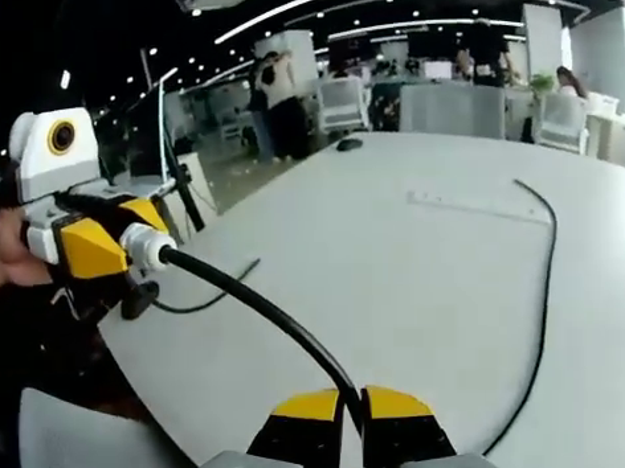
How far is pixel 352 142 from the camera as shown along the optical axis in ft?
3.192

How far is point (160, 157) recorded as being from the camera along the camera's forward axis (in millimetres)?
555

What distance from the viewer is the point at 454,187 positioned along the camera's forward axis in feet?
1.884

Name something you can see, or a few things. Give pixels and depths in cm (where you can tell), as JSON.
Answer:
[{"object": "cable", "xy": [265, 304]}, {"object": "gland", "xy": [143, 247], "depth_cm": 12.0}]

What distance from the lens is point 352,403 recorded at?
0.099m

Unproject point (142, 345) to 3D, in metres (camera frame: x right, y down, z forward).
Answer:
(-0.284, 0.174, 0.370)

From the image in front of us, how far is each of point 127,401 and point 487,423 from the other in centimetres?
72.0

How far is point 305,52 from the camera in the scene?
4344mm

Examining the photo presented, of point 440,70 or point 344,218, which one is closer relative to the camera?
point 344,218

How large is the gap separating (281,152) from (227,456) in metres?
4.022

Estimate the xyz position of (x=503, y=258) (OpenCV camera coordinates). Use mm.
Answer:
(286, 33, 349)

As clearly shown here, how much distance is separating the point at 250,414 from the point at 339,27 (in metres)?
5.785

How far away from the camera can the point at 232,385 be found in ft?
0.938

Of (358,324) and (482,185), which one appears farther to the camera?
(482,185)

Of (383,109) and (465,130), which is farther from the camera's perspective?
(383,109)

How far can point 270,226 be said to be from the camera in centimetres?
59.6

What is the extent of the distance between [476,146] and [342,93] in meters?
1.983

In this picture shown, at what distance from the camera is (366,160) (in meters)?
0.838
